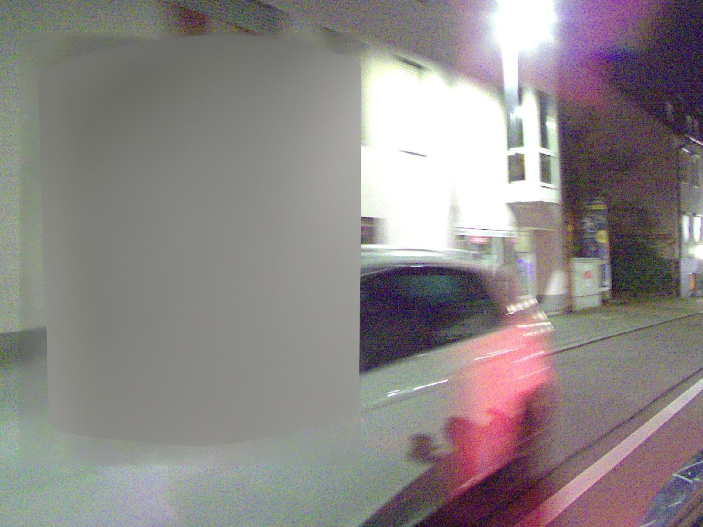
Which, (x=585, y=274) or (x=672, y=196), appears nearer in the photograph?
(x=585, y=274)

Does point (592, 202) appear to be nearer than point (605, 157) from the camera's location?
Yes

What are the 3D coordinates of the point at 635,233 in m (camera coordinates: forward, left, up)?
(19.45, -12.37, 1.27)

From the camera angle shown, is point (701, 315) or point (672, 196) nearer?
point (701, 315)

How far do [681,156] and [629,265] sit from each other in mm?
6082

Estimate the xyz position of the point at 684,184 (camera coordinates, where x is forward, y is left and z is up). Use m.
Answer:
(20.80, -15.44, 3.55)

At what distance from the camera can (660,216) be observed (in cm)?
2094

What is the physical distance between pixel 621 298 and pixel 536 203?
8.16m

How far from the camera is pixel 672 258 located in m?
20.4

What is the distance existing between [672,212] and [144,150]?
23037 millimetres

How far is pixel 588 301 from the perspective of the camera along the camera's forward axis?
565 inches

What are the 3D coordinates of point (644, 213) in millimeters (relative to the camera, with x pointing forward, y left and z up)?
(18961, -12399, 2054)

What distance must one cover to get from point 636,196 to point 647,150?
2090 millimetres

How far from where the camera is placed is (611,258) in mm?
17353

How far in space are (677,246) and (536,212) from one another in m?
12.7

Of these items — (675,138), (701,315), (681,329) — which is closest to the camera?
(681,329)

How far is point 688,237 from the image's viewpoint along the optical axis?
21.0 metres

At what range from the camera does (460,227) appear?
395 inches

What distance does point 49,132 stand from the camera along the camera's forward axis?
16.6 feet

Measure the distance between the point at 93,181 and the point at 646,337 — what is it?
10.3 metres

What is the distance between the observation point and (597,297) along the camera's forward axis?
14807mm

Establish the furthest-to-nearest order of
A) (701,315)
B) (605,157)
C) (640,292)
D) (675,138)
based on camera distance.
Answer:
(605,157)
(675,138)
(640,292)
(701,315)

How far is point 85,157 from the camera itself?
209 inches
